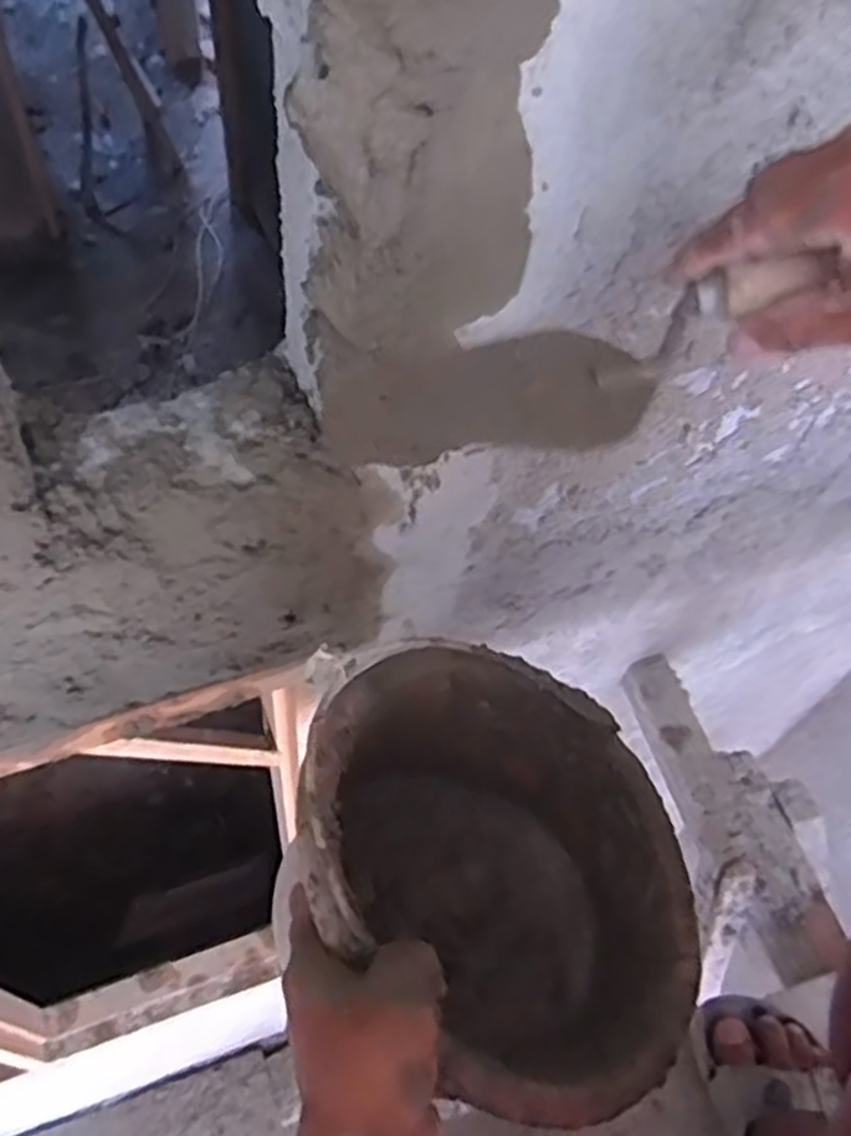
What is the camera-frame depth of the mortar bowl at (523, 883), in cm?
51.1
